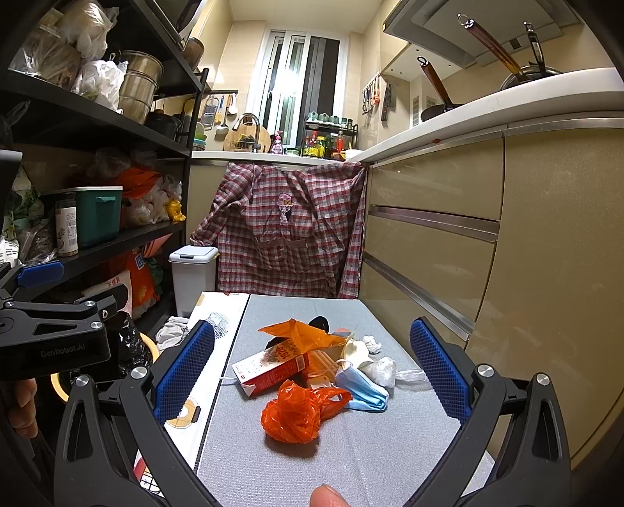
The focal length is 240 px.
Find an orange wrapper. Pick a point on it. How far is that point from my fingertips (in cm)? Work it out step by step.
Where the fingertips would meet: at (314, 321), depth ≈ 12.9 cm
Orange wrapper: at (300, 332), depth ≈ 33.9 cm
Ahead = object depth − fingertip depth = 33.9 − 12.9 = 21.0 cm
Right of the fingertips ≈ -1.9 cm
Down from the fingertips ≈ 7.5 cm
Distance = √(ahead² + right² + down²) = √(21.0² + (-1.9)² + 7.5²) = 22.4 cm
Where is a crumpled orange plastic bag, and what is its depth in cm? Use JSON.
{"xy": [296, 413], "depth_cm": 24.8}
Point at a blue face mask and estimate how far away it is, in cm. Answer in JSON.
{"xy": [363, 390], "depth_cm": 33.4}
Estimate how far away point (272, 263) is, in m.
1.191
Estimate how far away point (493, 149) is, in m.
0.285
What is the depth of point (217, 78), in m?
1.442
